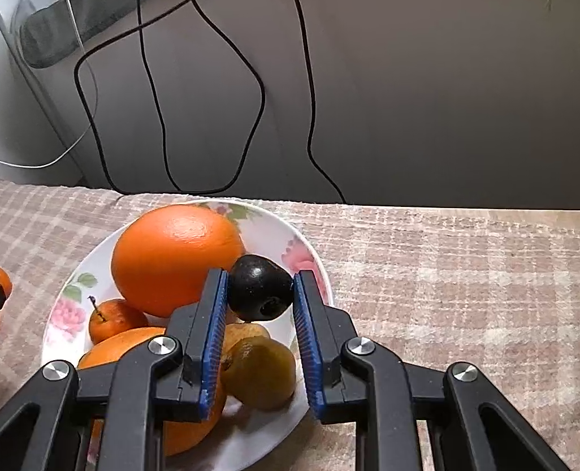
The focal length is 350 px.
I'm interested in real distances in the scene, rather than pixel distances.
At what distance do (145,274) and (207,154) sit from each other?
30.5 centimetres

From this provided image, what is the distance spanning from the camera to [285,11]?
268 millimetres

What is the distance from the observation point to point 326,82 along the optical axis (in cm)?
31.8

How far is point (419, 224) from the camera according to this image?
227 millimetres

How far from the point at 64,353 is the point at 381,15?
35.1 centimetres

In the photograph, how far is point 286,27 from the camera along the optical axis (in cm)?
28.1

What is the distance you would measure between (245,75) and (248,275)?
0.285 metres

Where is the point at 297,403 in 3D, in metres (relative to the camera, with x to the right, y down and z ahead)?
(0.005, 0.073, 0.138)

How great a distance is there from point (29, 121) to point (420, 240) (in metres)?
0.616

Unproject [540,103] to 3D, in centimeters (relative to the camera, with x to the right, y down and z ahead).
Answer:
(24.7, -11.5, 25.5)

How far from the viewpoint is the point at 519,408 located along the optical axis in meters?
0.134

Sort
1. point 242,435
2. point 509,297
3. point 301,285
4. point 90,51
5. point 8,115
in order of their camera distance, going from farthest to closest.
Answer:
point 8,115, point 90,51, point 509,297, point 242,435, point 301,285

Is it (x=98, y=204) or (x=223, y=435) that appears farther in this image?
(x=98, y=204)

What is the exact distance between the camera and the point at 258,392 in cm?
13.4

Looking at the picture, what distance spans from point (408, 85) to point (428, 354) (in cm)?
24.0

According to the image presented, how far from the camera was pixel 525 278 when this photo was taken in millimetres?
180

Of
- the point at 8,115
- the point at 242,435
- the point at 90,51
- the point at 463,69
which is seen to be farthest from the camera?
the point at 8,115

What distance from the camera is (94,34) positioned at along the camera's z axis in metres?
0.323

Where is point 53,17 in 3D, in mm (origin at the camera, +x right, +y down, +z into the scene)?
(-315, -285, 318)

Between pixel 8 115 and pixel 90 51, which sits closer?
pixel 90 51

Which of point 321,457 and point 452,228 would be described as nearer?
point 321,457

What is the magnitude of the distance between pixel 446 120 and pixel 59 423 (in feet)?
1.176

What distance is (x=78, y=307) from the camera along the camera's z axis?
19.8 centimetres
